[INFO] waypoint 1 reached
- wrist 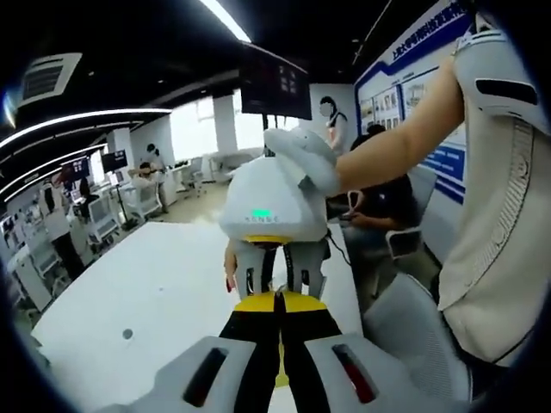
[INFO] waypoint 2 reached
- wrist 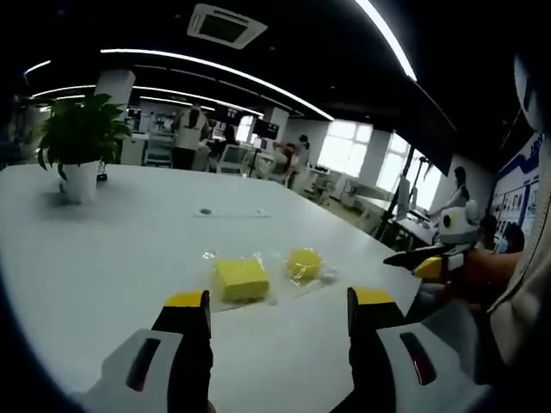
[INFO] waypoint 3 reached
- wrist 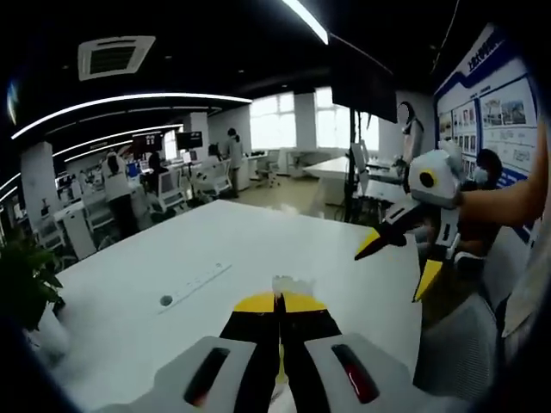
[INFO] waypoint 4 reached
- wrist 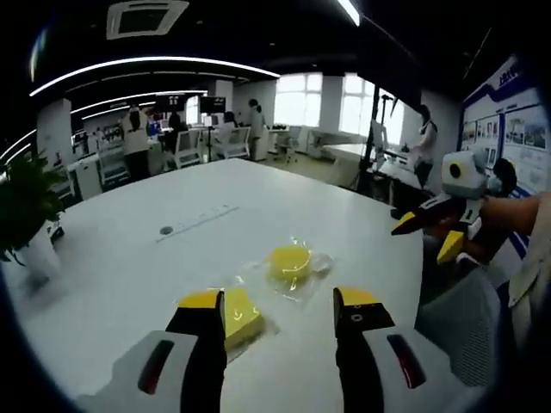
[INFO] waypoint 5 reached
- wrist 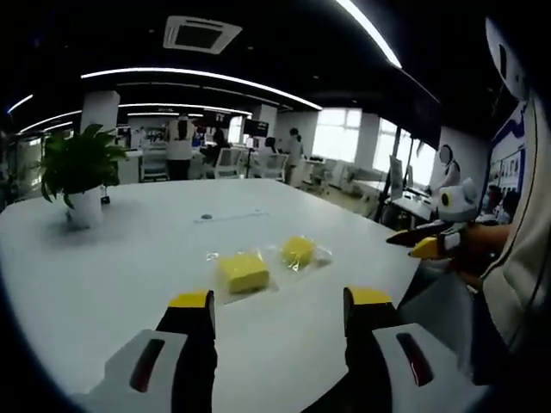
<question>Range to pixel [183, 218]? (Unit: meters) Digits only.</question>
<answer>0.57</answer>
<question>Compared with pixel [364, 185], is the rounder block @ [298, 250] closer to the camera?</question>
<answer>Yep</answer>
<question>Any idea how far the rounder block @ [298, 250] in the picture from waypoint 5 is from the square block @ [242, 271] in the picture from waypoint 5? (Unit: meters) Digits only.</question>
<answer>0.16</answer>
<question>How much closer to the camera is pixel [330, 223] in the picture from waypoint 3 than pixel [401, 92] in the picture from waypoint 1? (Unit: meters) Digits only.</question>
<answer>0.84</answer>
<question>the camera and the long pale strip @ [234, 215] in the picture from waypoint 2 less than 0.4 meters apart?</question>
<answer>Nope</answer>
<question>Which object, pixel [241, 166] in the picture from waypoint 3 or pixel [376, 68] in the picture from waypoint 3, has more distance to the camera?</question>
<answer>pixel [241, 166] in the picture from waypoint 3</answer>
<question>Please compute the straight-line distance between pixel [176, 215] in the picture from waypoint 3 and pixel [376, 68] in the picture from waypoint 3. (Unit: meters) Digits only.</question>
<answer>3.11</answer>
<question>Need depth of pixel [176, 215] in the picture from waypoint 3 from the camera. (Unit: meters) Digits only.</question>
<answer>2.66</answer>
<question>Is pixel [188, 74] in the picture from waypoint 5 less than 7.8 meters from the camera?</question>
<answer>Yep</answer>
